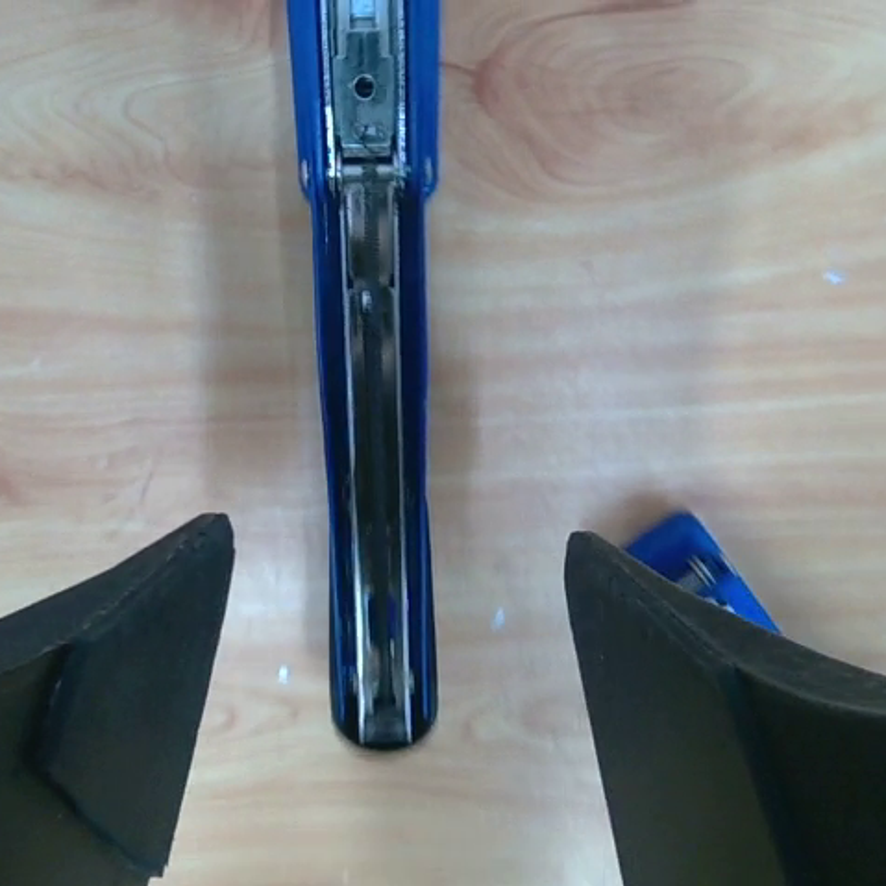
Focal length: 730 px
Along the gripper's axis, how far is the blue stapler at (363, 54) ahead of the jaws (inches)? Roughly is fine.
approximately 3 in
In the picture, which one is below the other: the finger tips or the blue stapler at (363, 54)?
the finger tips
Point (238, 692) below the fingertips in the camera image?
yes
